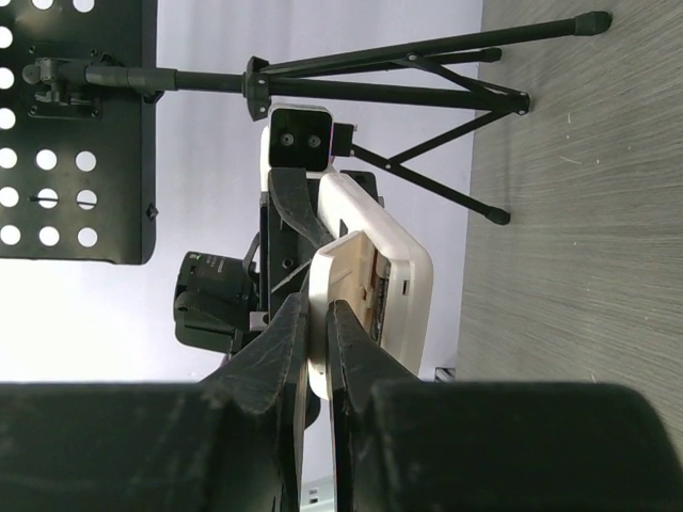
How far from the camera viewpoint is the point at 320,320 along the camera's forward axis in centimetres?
13.6

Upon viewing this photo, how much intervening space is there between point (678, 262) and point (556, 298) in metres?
0.146

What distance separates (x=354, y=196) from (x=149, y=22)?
0.452 metres

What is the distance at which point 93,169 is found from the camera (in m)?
0.506

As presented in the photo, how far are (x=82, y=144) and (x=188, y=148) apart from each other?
8.62 inches

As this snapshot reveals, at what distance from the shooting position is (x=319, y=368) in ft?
0.447

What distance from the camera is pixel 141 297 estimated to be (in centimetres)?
71.8

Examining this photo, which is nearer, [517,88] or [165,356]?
[517,88]

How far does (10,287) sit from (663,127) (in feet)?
2.767

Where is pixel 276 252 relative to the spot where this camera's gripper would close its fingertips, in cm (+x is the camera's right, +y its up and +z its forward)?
(-3.0, 1.9, 11.3)

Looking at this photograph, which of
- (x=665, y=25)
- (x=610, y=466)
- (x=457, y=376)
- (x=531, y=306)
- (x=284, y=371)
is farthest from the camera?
(x=457, y=376)

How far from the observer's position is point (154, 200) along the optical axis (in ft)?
1.789

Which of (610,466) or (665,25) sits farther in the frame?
(665,25)

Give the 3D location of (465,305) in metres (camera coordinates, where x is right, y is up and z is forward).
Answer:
(0.179, -0.072, 0.674)

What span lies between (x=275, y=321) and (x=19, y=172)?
1.708 feet

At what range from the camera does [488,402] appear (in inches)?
1.34

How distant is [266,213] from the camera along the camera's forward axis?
28.7 cm

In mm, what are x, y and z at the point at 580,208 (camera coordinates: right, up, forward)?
(211, 42, 414)

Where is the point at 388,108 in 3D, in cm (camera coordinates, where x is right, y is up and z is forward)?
(7.3, 23.1, 72.5)

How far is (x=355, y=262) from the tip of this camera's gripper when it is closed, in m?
0.019

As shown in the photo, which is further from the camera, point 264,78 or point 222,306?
point 264,78

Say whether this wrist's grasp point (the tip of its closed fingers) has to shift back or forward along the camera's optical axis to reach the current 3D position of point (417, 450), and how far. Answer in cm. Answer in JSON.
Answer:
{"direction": "back", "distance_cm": 11.4}

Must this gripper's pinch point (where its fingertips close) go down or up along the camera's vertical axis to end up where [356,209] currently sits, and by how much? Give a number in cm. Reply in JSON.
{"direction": "up", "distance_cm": 3.5}

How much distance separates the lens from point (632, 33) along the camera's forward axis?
0.358 m

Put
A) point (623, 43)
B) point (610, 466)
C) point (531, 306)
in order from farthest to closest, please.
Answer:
point (531, 306) → point (623, 43) → point (610, 466)

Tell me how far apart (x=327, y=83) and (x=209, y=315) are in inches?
10.92

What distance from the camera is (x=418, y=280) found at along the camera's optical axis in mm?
134
